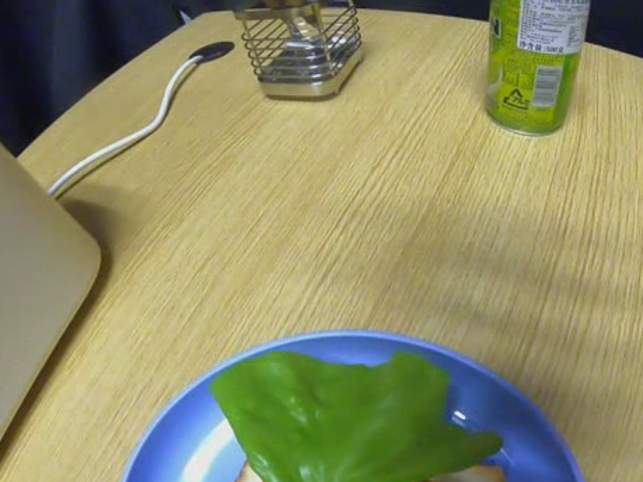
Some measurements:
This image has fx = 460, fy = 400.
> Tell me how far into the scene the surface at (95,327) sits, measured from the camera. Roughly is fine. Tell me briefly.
Roughly 27 cm from the viewpoint.
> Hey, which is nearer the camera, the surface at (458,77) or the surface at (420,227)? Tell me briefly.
The surface at (420,227), by the look of it.
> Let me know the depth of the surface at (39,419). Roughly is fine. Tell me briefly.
I'd say 24 cm.
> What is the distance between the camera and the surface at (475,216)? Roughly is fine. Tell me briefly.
It's roughly 27 cm from the lens.
